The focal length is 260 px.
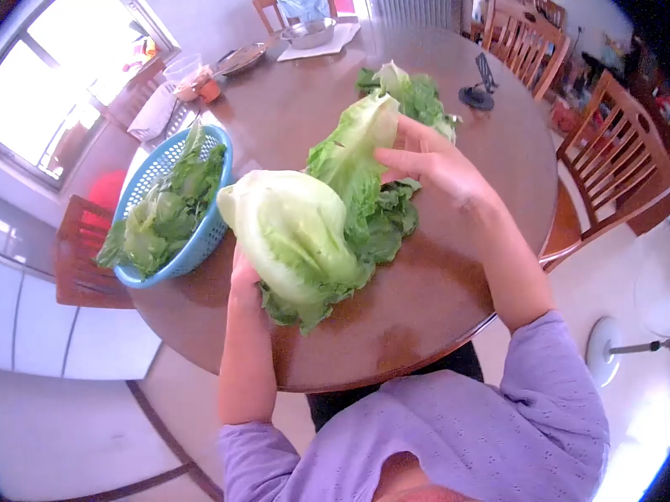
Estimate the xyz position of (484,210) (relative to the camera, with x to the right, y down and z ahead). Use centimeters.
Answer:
(15.3, -4.3, 22.7)

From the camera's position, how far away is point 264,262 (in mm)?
164

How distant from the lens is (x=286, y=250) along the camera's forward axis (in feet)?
0.545

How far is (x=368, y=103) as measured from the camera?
8.69 inches

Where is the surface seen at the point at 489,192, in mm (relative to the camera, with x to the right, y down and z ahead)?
(156, -61, 221)

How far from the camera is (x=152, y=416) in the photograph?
103.1 centimetres

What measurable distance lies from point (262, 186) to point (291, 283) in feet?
0.242

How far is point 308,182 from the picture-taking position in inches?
6.86

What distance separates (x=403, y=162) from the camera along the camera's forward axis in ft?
0.743

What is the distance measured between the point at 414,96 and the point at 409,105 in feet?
0.092

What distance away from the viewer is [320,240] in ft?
0.556

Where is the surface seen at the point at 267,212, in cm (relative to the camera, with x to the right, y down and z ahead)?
(-4.1, -2.4, 15.3)

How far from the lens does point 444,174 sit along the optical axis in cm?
21.6

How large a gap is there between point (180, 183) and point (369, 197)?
0.309m

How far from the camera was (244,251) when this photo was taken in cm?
15.7
